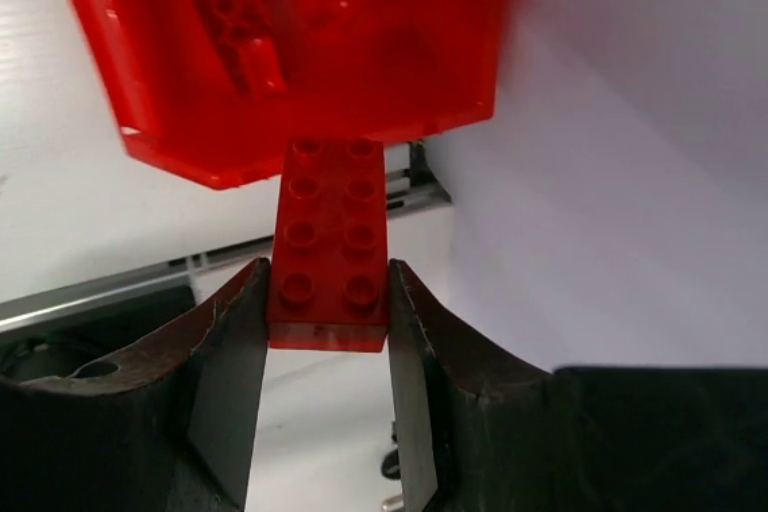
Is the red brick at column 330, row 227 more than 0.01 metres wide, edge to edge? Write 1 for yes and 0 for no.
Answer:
1
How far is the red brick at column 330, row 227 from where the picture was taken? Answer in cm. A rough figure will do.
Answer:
Maybe 14 centimetres.
